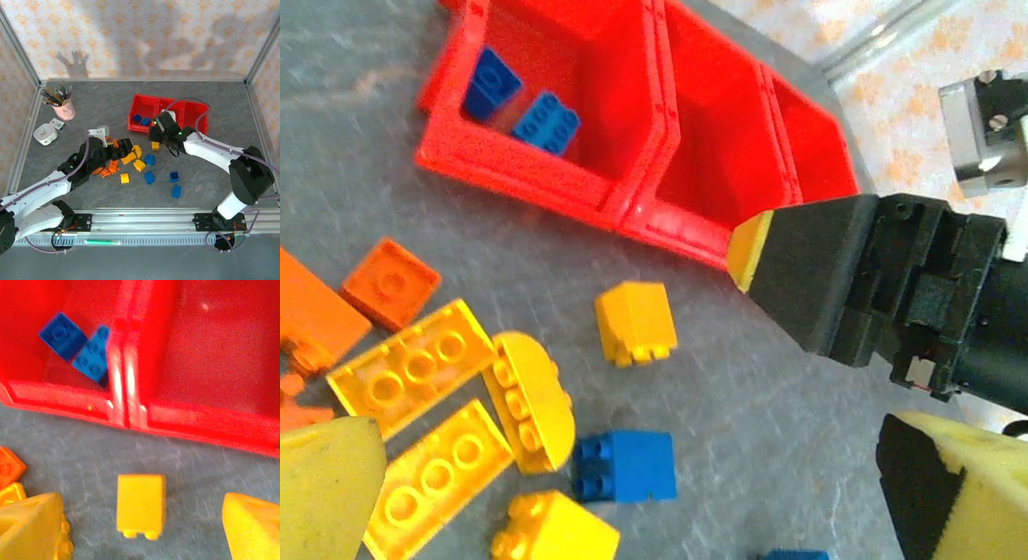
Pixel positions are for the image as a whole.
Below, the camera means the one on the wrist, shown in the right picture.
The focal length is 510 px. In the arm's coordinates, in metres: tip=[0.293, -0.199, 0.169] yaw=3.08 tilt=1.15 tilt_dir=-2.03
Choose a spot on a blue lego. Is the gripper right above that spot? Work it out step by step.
Blue lego: at (625, 467)
Going straight down, the gripper lands at: (374, 501)
Gap right in the picture ≈ 0.101 m
Gap up in the picture ≈ 0.018 m
Picture right, in the arm's axes = (cos(yaw), sin(yaw)) = (cos(3.08), sin(3.08)) = (-0.998, 0.062)
Picture up, in the arm's axes = (-sin(yaw), cos(yaw)) = (-0.062, -0.998)
Move = gap right · picture right + gap up · picture up = 0.101 · (-0.998, 0.062) + 0.018 · (-0.062, -0.998) = (-0.102, -0.012) m
New position = tip + move = (0.293, -0.199) + (-0.102, -0.012) = (0.191, -0.211) m
Distance to move = √((-0.102)² + (-0.012)²) = 0.103 m
Lined up (within 0.02 m)? 0.103 ≥ 0.02, so no
